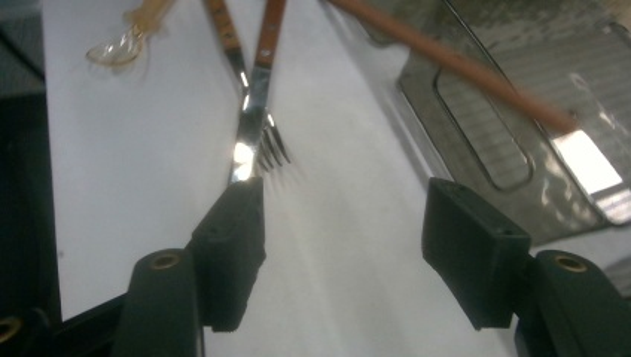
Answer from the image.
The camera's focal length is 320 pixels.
Q: How far away from the viewer does the fork seen at x=271, y=146 sit?
A: Around 21.5 cm.
Q: Depth to pixel x=347, y=148, please.
A: The camera is 22.3 cm from pixel x=347, y=148.
Q: Which is farther from the spot the photo was taken from, pixel x=225, y=177 or pixel x=259, y=42?
A: Pixel x=259, y=42 lies farther out.
Q: pixel x=220, y=52 vs pixel x=374, y=338, which is further away
A: I'd go with pixel x=220, y=52.
Q: How far from the camera would you say pixel x=238, y=110 is?
A: Roughly 22.4 cm.
Q: Calculate the distance from pixel x=259, y=42 to pixel x=374, y=338.
A: 21.4 cm
